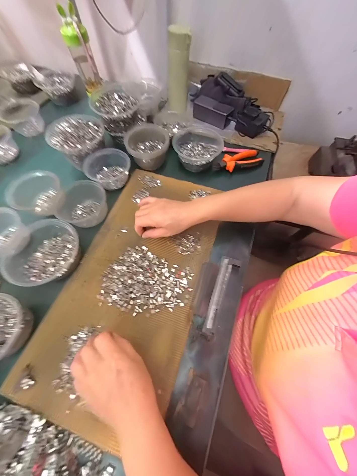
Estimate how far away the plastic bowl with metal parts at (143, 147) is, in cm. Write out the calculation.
Edges: (146, 123), (146, 170)
True size across the line of sight ≈ 13.5 cm
Apparent size = 170 - 123 = 47 px
Focal length ≈ 170 px
Distance = focal length × true size / apparent size = 170 × 13.5 / 47 = 48.8 cm
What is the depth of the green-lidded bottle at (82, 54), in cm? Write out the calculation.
Edges: (59, 3), (97, 88)
True size across the line of sight ≈ 30.1 cm
Apparent size = √((97 - 59)² + (88 - 3)²) = 93 px
Distance = focal length × true size / apparent size = 170 × 30.1 / 93 = 55.0 cm
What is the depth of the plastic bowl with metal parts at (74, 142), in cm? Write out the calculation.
Edges: (58, 119), (96, 150)
True size across the line of sight ≈ 13.9 cm
Apparent size = √((96 - 58)² + (150 - 119)²) = 49 px
Distance = focal length × true size / apparent size = 170 × 13.9 / 49 = 48.2 cm
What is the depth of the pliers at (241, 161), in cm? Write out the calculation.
Edges: (212, 168), (263, 158)
True size across the line of sight ≈ 15.1 cm
Apparent size = √((263 - 212)² + (168 - 158)²) = 52 px
Distance = focal length × true size / apparent size = 170 × 15.1 / 52 = 49.4 cm
